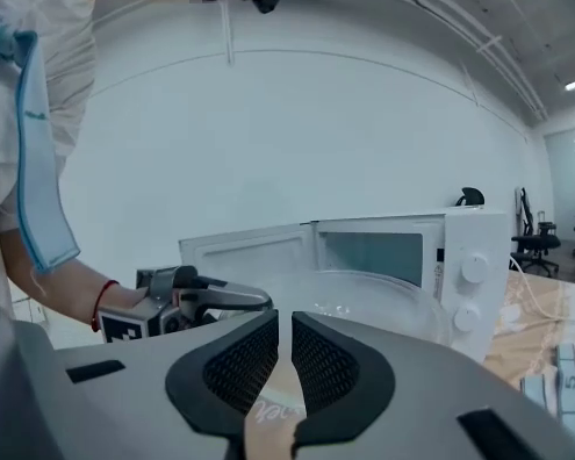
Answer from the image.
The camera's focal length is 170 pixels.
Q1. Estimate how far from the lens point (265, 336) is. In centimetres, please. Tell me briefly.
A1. Looking through the camera, point (265, 336) is about 9 cm away.

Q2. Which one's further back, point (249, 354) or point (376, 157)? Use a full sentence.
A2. From the camera's viewpoint, the farther of point (249, 354) and point (376, 157) is point (376, 157).

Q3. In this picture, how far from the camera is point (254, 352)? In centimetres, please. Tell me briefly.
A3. Point (254, 352) is at a depth of 8 cm.

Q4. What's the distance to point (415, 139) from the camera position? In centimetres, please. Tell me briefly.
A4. The picture puts point (415, 139) at a depth of 101 cm.

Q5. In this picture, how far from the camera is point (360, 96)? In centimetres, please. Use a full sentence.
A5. From where the picture was taken, point (360, 96) is about 95 cm away.

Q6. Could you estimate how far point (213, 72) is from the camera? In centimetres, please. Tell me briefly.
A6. The camera depth at point (213, 72) is 81 cm.

